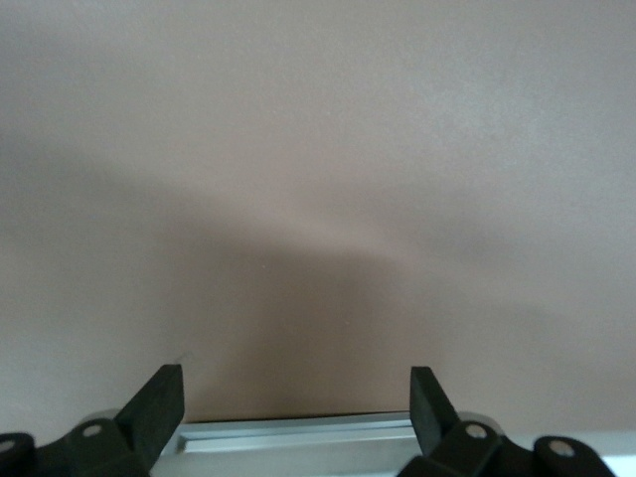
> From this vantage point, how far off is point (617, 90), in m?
The camera is 0.308 meters from point (617, 90).
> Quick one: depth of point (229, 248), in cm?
Maybe 32.3 centimeters.
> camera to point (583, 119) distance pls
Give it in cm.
It's roughly 31.4 centimeters from the lens.
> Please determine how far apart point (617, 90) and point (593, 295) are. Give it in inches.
~7.7 inches
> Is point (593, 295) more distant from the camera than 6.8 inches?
yes
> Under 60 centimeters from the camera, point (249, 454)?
yes
